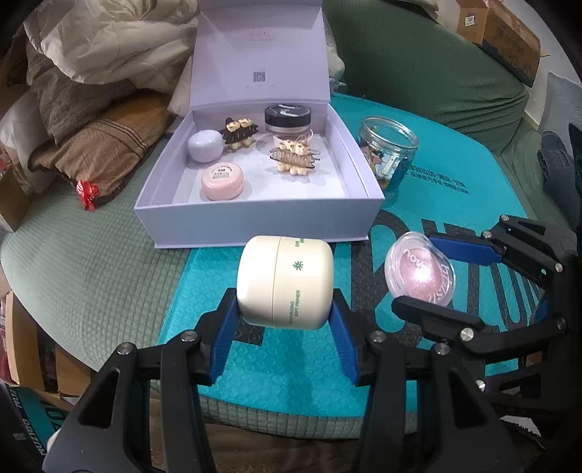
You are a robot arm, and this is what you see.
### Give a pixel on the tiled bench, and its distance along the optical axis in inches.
not visible

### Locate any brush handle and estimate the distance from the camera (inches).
not in frame

